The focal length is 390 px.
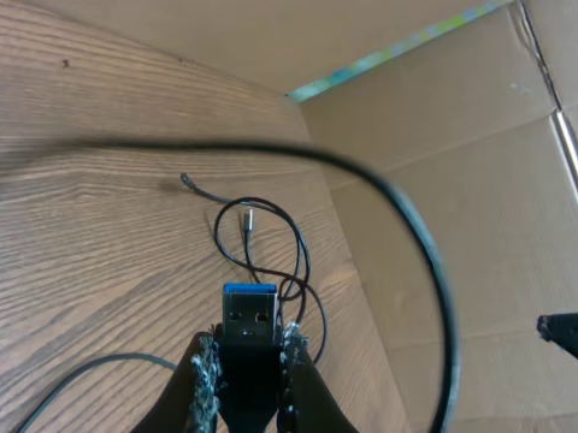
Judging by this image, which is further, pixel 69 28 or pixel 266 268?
pixel 266 268

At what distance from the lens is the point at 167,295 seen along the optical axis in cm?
36.0

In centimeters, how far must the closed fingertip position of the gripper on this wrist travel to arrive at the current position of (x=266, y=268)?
45.1

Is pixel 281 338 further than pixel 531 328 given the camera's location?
No

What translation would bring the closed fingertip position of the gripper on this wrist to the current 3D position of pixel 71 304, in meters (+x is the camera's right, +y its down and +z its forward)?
(-0.150, 0.031, 0.177)

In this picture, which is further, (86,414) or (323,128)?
(323,128)

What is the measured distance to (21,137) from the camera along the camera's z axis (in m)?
0.276

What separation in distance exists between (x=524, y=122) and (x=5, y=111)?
2.659 feet

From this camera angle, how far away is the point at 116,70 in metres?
0.392

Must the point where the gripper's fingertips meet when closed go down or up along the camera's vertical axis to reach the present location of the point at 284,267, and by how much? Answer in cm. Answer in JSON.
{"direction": "down", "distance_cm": 4.3}

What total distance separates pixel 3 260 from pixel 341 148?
0.743 meters

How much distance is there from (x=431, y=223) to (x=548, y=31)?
15.49 inches

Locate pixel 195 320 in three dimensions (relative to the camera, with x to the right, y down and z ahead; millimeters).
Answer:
(-94, 104, 383)

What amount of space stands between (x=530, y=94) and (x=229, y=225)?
620 millimetres

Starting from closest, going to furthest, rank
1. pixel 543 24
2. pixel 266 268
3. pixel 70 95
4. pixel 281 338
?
pixel 281 338 < pixel 70 95 < pixel 266 268 < pixel 543 24

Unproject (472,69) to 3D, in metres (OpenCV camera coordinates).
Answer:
(0.349, -0.283, 0.777)

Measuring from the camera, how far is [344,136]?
886 mm

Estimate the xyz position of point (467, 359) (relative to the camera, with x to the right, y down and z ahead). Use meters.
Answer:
(0.370, 0.298, 0.843)

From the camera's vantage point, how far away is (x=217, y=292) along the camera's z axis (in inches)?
16.89

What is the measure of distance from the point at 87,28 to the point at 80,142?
0.134 meters

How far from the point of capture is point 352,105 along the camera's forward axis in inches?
34.35

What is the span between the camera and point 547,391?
0.794m

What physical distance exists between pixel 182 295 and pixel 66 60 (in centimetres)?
24.3

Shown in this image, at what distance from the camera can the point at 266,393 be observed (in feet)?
0.212

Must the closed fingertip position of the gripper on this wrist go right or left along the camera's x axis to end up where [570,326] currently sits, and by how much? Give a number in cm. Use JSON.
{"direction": "right", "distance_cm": 24.4}

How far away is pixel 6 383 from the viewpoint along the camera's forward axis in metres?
0.220

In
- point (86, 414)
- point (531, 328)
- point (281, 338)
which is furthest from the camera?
point (531, 328)
